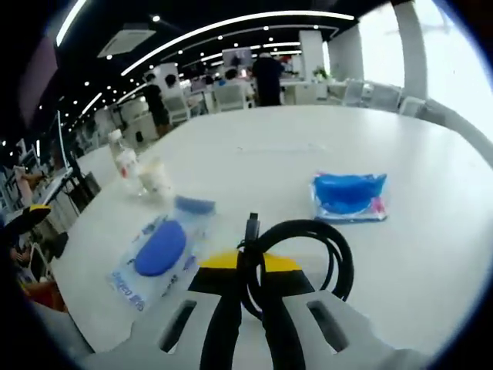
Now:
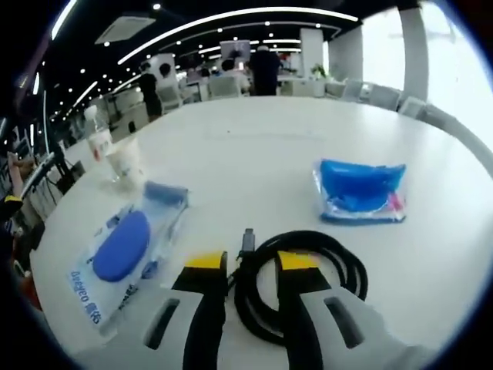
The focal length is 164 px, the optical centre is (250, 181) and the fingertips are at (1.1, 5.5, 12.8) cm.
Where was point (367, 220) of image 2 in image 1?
[352, 220]
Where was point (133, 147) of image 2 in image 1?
[161, 168]
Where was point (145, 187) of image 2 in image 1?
[175, 201]
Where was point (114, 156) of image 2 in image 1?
[145, 176]
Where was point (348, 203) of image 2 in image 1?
[337, 207]
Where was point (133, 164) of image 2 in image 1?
[162, 182]
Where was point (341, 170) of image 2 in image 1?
[330, 183]
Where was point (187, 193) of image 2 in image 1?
[214, 205]
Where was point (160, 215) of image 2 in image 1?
[193, 222]
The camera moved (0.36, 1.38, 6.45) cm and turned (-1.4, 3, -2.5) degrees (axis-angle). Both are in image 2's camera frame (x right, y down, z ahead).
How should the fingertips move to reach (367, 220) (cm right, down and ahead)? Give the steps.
In image 1: (352, 220)
Lens distortion: too large to triangulate
Depth by eye ≈ 15.2 cm
Right of the camera ≈ 13.6 cm
Down from the camera ≈ 4.5 cm
Offset = (right, down, depth) - fingertips = (13.6, 4.5, 15.2) - (1.1, 5.5, 12.8) = (12.5, -1.0, 2.4) cm
Between the fingers? no
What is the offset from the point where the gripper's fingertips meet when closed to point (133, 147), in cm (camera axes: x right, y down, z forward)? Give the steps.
In image 1: (161, 168)
Lens distortion: too large to triangulate
Depth by eye ≈ 22.2 cm
Right of the camera ≈ -19.8 cm
Down from the camera ≈ -5.8 cm
Offset = (right, down, depth) - fingertips = (-19.8, -5.8, 22.2) - (1.1, 5.5, 12.8) = (-20.9, -11.3, 9.4) cm
Between the fingers? no
